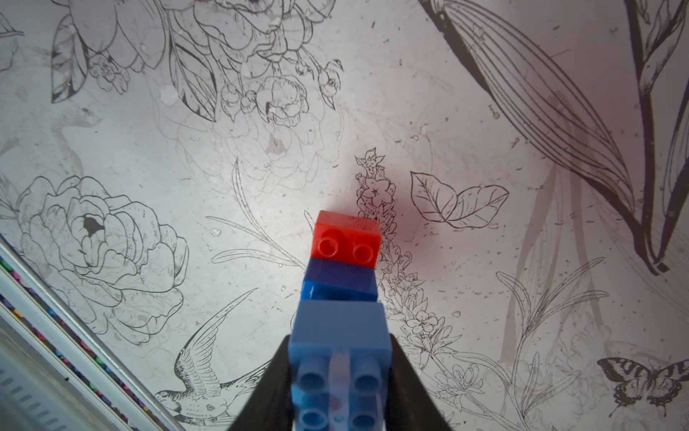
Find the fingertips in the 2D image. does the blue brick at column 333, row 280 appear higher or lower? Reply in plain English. In the 2D image, the blue brick at column 333, row 280 appears higher than the fingertips.
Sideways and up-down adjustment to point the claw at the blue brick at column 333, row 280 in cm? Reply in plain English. 0.3 centimetres to the left and 1.8 centimetres up in the end effector's frame.
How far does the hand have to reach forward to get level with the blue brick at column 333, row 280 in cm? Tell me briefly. 1.7 centimetres.
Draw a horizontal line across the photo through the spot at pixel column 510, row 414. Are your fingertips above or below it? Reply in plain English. In the photo, the fingertips are above the spot at pixel column 510, row 414.
